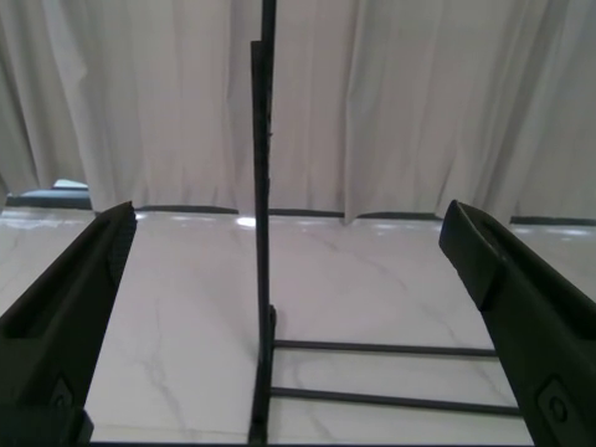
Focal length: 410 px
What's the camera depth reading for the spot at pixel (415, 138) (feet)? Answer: 4.9
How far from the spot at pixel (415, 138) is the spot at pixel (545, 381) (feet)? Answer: 4.7
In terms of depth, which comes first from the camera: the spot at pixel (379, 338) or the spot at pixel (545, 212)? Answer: spot at pixel (379, 338)
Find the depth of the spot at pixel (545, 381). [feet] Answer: 0.5
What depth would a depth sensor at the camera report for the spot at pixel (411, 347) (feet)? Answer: 3.5
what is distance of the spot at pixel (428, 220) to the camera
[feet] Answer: 5.3
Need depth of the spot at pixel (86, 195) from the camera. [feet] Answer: 5.0
